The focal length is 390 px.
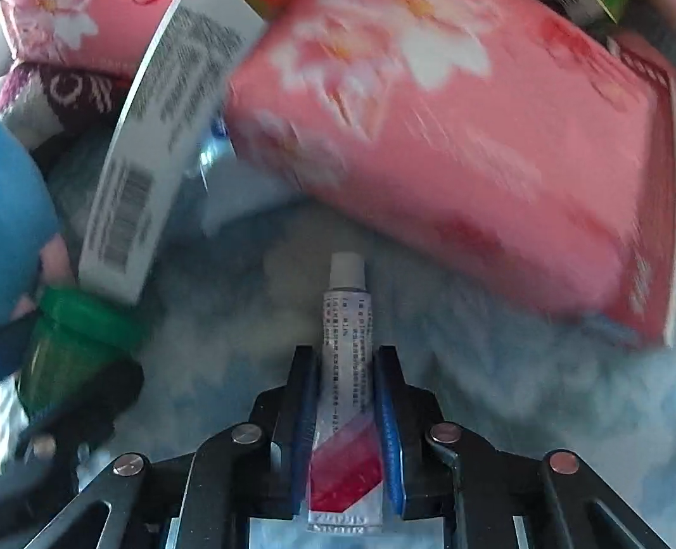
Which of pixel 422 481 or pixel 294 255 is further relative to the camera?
pixel 294 255

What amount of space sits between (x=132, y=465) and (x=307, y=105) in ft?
0.314

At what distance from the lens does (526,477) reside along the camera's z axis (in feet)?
0.235

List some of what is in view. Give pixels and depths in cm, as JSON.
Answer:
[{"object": "jar", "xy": [75, 350], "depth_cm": 10.7}, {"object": "pink pack", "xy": [455, 128], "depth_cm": 8.9}, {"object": "tube", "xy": [344, 382], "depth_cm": 11.8}]

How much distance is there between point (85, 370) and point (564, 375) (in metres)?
0.166

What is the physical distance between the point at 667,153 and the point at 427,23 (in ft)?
0.371

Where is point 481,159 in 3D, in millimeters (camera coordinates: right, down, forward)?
(35, -28, 89)

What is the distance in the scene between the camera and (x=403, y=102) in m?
0.089

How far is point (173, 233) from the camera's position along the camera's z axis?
15.0 cm

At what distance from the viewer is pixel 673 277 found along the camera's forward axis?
0.334 feet

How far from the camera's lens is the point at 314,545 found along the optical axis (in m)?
0.114

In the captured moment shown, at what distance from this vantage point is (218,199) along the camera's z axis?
0.490 ft

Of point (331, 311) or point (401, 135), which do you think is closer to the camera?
point (401, 135)

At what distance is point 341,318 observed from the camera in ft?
0.410

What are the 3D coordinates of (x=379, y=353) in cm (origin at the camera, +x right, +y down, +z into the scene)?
(1.3, 2.4, 11.8)

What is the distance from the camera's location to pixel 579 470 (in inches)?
2.57

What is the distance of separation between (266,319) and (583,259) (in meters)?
0.104

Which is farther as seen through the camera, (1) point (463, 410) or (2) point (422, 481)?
(1) point (463, 410)
